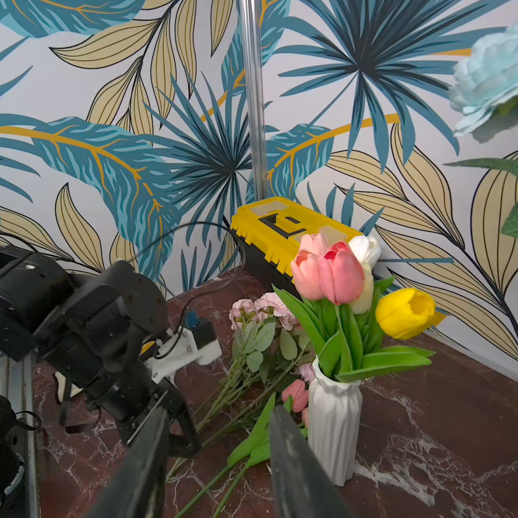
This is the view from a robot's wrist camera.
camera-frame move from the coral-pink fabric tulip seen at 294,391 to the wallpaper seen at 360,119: 17.5 centimetres right, 46.4 centimetres up and 14.2 centimetres forward
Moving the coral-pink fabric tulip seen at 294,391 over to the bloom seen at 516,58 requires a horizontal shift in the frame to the right.
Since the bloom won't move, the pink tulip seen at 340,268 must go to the right in the image to meet it.
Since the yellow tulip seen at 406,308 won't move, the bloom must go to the left in the image to meet it.
